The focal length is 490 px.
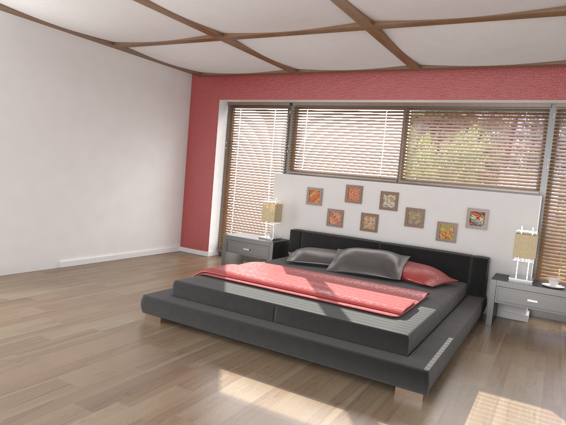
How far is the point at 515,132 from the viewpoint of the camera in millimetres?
4906

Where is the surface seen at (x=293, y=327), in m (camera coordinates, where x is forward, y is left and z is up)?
(3.29, -0.07, -0.77)

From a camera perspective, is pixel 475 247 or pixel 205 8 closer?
pixel 205 8

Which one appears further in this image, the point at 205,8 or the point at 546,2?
the point at 205,8

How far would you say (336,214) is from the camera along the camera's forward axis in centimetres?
560

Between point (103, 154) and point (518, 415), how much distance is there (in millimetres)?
4758

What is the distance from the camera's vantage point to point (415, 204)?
203 inches

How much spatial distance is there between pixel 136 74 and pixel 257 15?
281 centimetres

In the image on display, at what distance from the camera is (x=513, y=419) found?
2.63 metres

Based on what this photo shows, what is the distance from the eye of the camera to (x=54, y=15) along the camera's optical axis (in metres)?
4.07

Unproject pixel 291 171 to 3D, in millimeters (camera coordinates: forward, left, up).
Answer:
(6173, -101, 512)

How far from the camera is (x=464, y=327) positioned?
3.67m

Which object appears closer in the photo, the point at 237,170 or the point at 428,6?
the point at 428,6

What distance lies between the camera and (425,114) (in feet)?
17.7

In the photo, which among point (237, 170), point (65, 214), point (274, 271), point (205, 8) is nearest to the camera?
point (205, 8)

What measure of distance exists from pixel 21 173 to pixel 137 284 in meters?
1.55

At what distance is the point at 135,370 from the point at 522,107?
433 cm

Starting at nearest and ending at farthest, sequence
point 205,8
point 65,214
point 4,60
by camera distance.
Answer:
1. point 205,8
2. point 4,60
3. point 65,214

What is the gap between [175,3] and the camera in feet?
11.6

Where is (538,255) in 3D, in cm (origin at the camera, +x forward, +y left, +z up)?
(486, -253, -43)

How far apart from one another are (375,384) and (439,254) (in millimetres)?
2271

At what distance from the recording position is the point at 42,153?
493 centimetres

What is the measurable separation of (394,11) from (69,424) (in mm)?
3096
